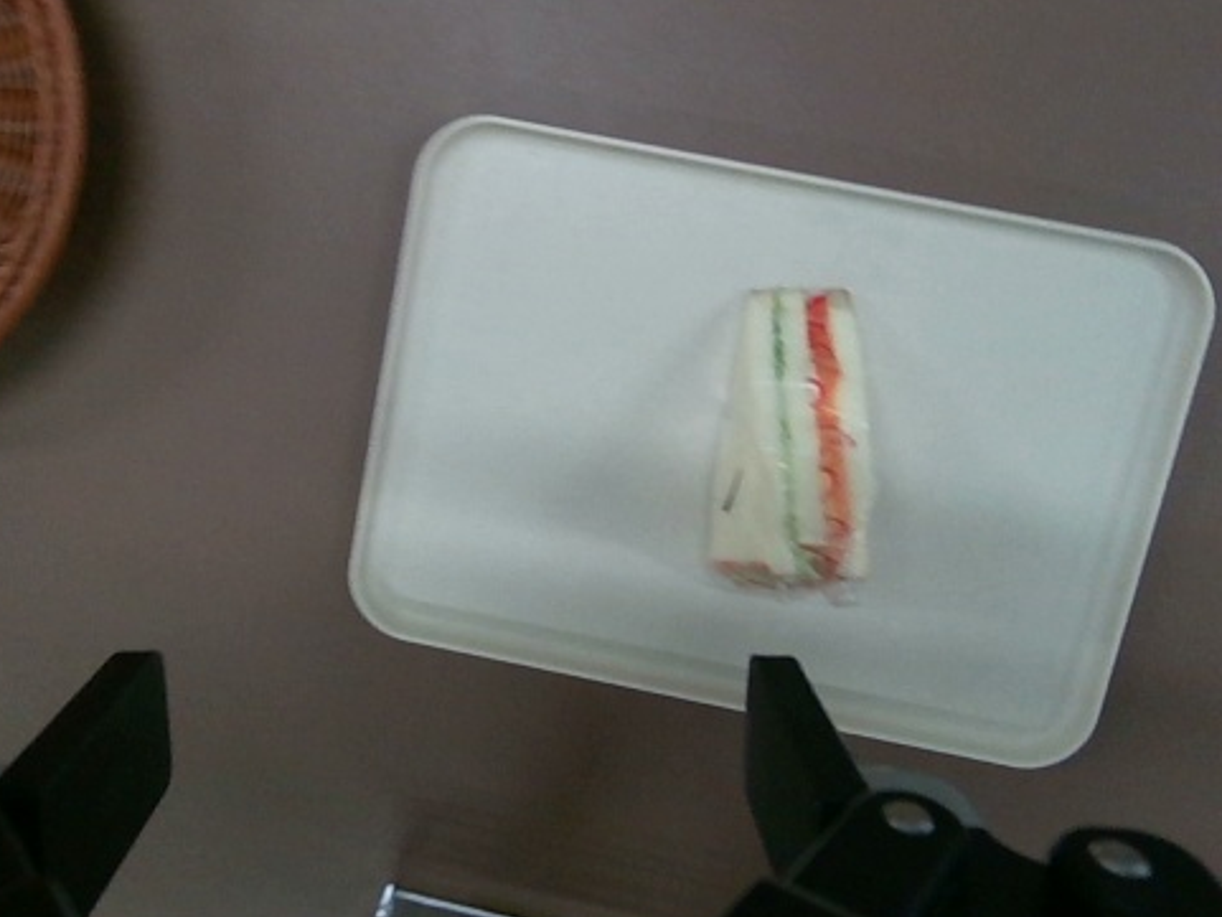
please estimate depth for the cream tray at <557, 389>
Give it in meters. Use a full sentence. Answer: Seen from the camera, the cream tray at <557, 389> lies at a depth of 0.489 meters.
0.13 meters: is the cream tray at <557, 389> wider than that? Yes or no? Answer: yes
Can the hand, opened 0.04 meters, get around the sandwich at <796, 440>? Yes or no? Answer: no
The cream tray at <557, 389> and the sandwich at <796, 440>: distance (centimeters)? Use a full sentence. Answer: distance from the cream tray at <557, 389> to the sandwich at <796, 440> is roughly 12.1 centimeters
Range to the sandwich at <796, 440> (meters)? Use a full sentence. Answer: Seen from the camera, the sandwich at <796, 440> lies at a depth of 0.427 meters.
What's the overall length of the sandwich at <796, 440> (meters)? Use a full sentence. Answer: At full length, the sandwich at <796, 440> measures close to 0.139 meters.
